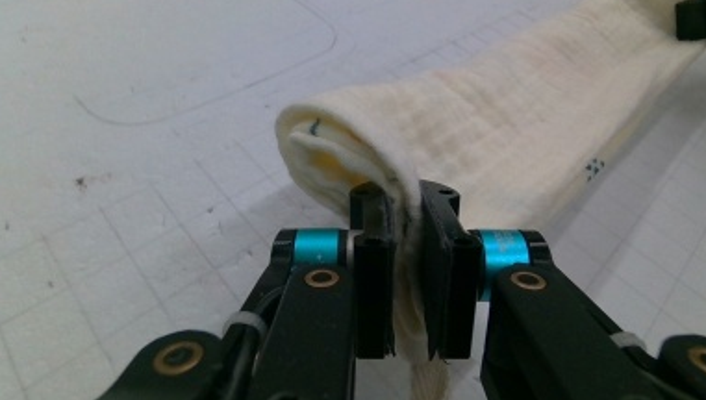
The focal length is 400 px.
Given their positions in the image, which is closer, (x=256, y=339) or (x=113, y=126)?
(x=256, y=339)

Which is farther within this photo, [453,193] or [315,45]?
[315,45]

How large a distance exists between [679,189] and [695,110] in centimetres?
8.3

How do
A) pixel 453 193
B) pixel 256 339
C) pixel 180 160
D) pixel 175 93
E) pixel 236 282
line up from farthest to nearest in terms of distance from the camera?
pixel 175 93 → pixel 180 160 → pixel 236 282 → pixel 453 193 → pixel 256 339

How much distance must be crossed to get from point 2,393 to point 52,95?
134 mm

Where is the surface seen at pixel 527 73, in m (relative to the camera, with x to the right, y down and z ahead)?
(0.083, -0.061, 0.189)

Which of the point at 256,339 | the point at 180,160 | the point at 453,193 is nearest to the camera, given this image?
the point at 256,339

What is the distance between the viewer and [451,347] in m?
0.081

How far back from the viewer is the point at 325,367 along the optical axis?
0.170ft

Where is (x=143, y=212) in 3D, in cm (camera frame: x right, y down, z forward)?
(-8.0, 0.5, 15.5)

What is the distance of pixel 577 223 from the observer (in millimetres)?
174

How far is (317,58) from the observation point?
23.0cm

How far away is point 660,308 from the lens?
0.500ft

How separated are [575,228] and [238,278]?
141mm

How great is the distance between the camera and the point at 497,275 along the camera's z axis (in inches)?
2.84

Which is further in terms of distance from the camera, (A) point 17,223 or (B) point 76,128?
(B) point 76,128

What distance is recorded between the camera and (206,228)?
15.3cm

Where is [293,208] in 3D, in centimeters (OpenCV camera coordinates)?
(-2.4, 0.3, 16.3)

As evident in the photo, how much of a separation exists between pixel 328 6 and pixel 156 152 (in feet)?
0.524

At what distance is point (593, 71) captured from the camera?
20.1 cm

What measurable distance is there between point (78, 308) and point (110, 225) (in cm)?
3.2

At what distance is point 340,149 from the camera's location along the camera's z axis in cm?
10.9

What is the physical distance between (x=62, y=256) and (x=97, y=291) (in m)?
0.020
